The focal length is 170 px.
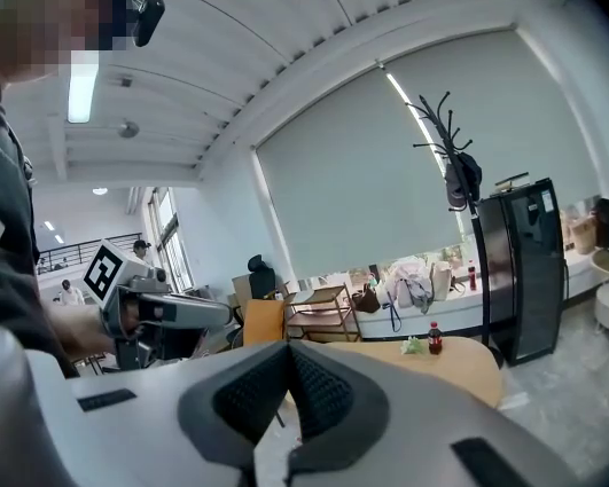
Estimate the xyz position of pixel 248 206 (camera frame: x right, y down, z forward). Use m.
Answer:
(-0.693, -0.464, 2.065)

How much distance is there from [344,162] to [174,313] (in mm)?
1786

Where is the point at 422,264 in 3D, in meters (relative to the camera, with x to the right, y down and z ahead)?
(1.153, 0.184, 1.509)

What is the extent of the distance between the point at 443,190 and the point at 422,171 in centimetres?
23.6

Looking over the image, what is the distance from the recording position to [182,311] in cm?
15.2

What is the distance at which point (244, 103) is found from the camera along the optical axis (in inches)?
67.86

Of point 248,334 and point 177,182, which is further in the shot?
point 177,182

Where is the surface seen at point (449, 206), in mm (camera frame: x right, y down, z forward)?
(1204, -322, 1215)

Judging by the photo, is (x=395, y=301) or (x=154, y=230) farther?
(x=154, y=230)

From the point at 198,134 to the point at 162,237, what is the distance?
4.273m

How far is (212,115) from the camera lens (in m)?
1.691

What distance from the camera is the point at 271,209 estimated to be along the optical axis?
2.115 metres

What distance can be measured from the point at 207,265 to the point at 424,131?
347.6 cm

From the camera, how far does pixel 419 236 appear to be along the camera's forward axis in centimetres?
137.3

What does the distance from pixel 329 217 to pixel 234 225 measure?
1296 mm

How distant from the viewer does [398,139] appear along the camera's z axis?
4.374 ft

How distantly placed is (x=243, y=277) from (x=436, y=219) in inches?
89.22

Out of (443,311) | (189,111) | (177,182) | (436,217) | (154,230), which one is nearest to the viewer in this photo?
(443,311)

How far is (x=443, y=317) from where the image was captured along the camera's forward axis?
1130 mm

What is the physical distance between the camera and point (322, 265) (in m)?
1.892

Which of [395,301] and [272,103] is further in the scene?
[272,103]

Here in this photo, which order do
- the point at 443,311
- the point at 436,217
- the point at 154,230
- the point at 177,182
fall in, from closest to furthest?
the point at 443,311, the point at 436,217, the point at 177,182, the point at 154,230

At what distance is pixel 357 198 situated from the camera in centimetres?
160.5
